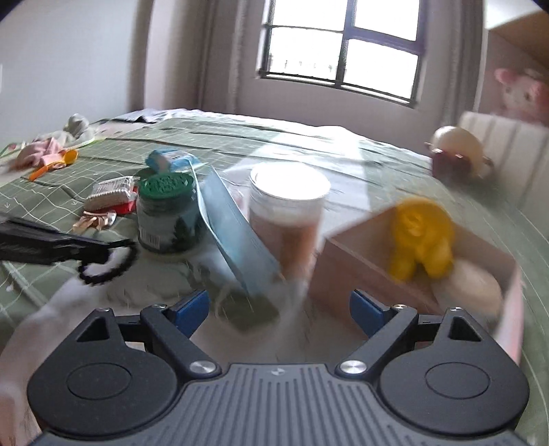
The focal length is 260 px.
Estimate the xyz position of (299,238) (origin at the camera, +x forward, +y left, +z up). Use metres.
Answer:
(0.236, -0.019, -0.005)

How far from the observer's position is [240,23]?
1.66 metres

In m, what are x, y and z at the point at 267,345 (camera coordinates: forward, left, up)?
(0.186, 0.008, -0.088)

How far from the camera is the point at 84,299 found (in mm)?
188

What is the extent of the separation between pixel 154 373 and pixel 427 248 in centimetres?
29.2

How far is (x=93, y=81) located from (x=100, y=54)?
19.5 centimetres

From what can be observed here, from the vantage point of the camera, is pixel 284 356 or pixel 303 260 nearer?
pixel 284 356

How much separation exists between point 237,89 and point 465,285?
233.7 centimetres

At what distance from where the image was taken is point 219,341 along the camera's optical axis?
186mm

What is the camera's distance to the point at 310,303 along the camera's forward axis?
23.4cm

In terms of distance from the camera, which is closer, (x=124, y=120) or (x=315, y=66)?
(x=124, y=120)

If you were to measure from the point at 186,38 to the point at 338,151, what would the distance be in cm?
193.3

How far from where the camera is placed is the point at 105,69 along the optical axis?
1111 millimetres

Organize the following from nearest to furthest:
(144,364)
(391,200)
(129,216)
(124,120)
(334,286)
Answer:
(144,364) < (334,286) < (129,216) < (391,200) < (124,120)

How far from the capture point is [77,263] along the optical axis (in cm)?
22.3

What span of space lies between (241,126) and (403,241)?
86.3 cm

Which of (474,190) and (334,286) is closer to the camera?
(334,286)

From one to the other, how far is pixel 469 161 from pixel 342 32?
1766 mm

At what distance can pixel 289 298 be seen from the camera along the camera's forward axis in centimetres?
23.7

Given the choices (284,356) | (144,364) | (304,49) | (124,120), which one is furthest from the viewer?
(304,49)

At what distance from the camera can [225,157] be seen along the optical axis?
593mm

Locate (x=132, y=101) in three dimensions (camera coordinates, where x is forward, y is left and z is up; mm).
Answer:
(1460, 1059, 951)

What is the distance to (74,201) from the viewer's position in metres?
0.34
